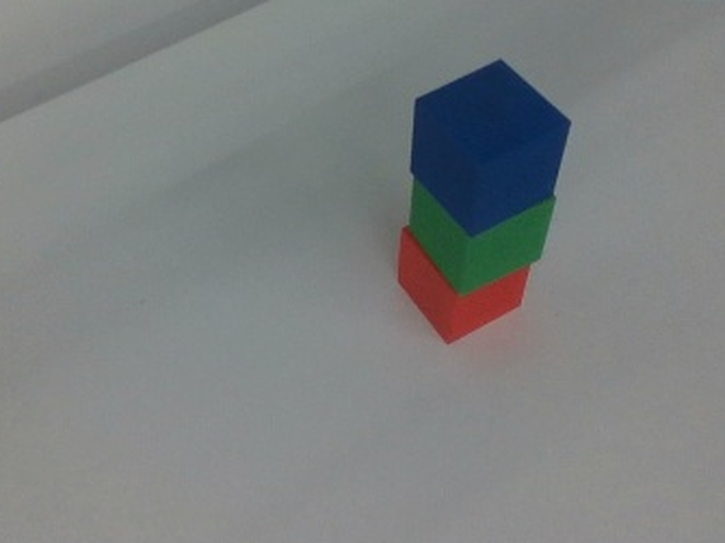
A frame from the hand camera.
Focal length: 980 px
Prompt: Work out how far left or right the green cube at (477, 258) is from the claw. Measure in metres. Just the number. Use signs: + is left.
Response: -0.073

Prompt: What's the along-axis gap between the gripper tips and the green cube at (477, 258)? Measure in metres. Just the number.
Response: 0.317

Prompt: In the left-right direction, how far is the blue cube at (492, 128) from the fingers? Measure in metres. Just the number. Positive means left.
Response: -0.072

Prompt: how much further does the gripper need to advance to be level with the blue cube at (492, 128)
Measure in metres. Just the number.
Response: 0.299

